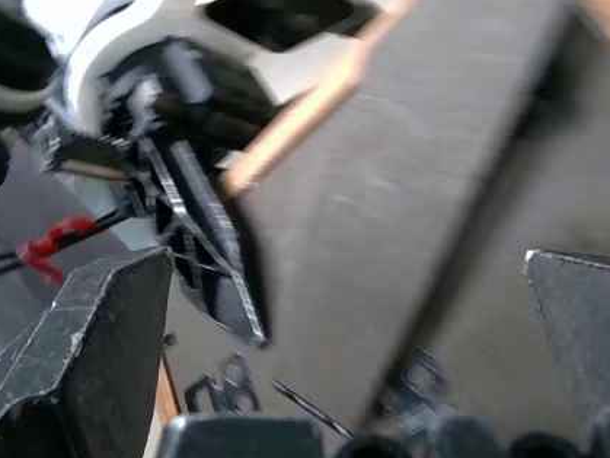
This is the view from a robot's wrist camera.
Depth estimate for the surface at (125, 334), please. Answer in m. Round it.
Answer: Maybe 0.08 m.
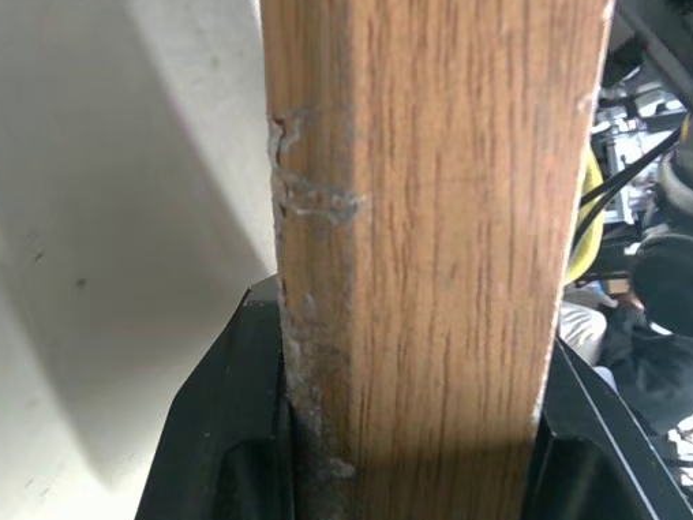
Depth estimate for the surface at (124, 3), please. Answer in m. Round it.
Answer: Maybe 0.13 m.
